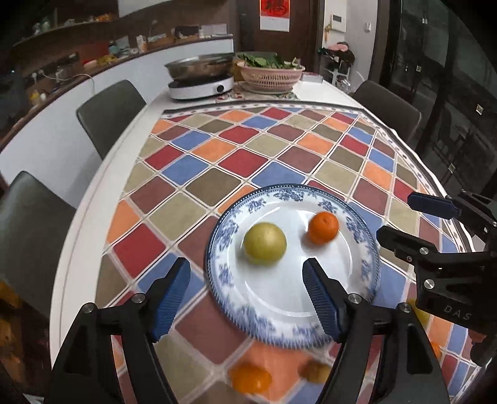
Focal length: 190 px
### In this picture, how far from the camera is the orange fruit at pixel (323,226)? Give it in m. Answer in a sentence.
The orange fruit at pixel (323,226) lies at roughly 0.215 m from the camera.

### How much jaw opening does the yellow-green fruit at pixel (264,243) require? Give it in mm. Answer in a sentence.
To grasp the yellow-green fruit at pixel (264,243), the gripper must open about 46 mm.

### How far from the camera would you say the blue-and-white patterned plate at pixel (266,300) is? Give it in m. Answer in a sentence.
From the lens, the blue-and-white patterned plate at pixel (266,300) is about 0.190 m away.

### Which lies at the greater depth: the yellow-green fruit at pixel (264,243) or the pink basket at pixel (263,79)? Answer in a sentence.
Of the two, the yellow-green fruit at pixel (264,243) and the pink basket at pixel (263,79), the farther is the pink basket.

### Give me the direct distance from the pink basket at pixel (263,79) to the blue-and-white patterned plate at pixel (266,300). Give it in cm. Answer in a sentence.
distance from the pink basket at pixel (263,79) to the blue-and-white patterned plate at pixel (266,300) is roughly 62.1 cm

